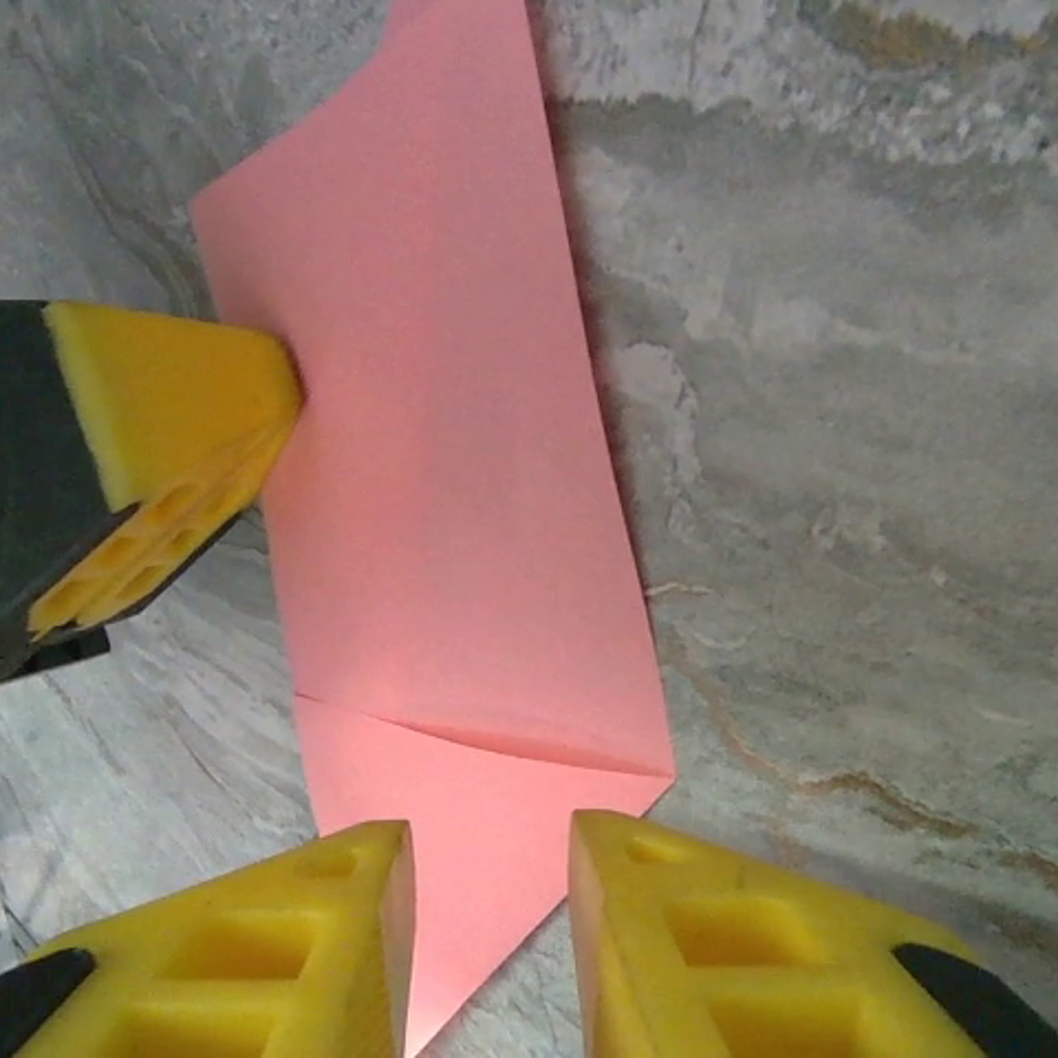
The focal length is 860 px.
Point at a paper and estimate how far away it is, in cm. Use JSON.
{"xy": [477, 688], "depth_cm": 13.8}
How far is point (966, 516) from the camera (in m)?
0.078
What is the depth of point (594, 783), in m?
0.123
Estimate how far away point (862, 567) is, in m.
0.086
